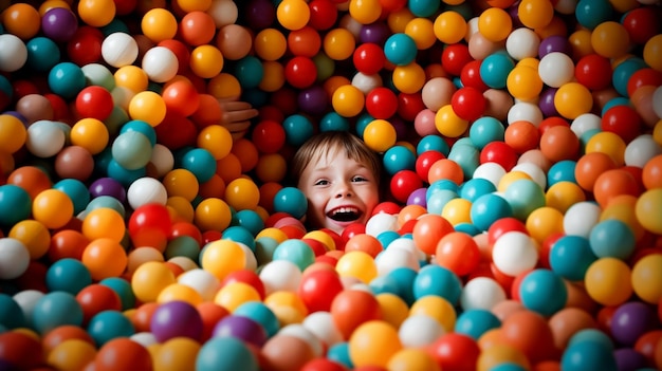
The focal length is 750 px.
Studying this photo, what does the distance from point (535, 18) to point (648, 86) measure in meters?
0.41

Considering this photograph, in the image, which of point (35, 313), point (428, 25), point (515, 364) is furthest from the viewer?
point (428, 25)

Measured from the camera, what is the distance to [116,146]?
72.4 inches

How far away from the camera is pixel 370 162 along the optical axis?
2385mm

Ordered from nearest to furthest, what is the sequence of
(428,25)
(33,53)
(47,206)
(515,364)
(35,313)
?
(515,364) → (35,313) → (47,206) → (33,53) → (428,25)

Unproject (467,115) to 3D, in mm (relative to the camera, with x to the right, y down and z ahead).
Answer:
(404, -206, 2211)

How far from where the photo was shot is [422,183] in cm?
234

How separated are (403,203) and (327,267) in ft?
2.76

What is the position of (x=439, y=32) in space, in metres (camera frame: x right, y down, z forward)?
(0.33, -0.47, 2.29)

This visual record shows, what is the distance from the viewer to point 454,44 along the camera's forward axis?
2.33 metres

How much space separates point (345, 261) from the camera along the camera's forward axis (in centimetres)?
164

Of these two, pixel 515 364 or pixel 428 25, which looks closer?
pixel 515 364

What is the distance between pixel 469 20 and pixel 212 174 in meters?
0.94

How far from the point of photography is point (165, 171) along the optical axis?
199cm

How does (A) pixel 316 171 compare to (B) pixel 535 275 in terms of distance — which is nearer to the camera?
(B) pixel 535 275

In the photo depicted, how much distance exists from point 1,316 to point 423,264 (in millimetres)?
885

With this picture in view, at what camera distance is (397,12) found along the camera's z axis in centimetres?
237

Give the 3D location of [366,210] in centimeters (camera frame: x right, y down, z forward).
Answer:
(11, 8, 234)

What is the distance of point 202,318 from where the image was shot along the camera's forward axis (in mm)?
1368

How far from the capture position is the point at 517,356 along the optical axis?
1185mm

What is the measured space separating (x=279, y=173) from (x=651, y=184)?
1215mm

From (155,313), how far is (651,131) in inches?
50.0
